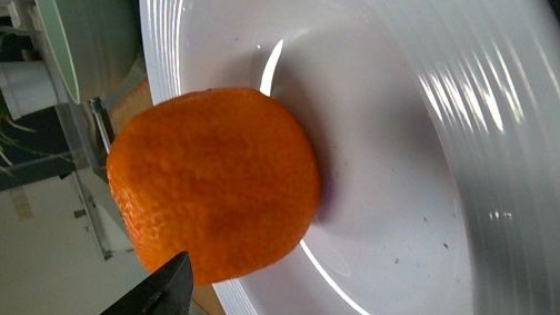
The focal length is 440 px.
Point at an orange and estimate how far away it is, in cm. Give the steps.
Pixel: (215, 177)
Endpoints: (126, 220), (310, 145)
Size in pixels = √((310 - 126)² + (220 - 145)²) = 199 px
Real size ≈ 6.6 cm
Depth = focal length × real size / size in pixels = 440 × 6.6 / 199 = 14.6 cm
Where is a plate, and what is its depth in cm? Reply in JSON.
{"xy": [455, 288], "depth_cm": 12.4}
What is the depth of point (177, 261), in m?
0.094
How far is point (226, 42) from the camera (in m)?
0.170
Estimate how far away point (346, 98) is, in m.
0.142
